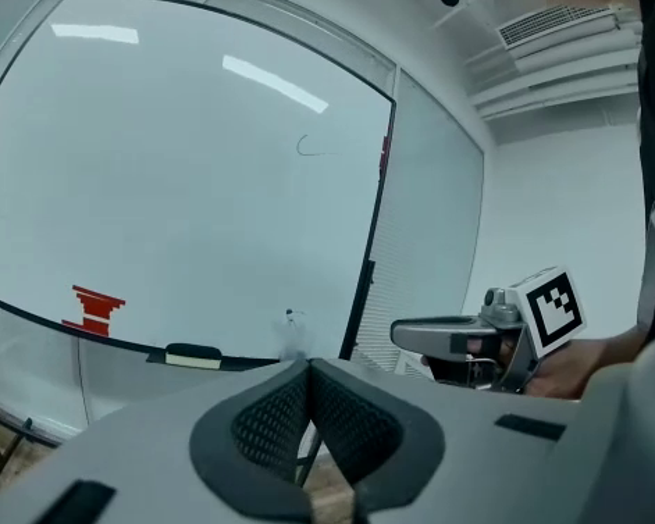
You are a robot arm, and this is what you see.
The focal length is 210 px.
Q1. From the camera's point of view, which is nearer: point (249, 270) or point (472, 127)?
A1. point (249, 270)

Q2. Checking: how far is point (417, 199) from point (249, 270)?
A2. ~1.048 m

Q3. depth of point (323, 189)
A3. ~0.534 m

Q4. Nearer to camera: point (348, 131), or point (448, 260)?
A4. point (348, 131)

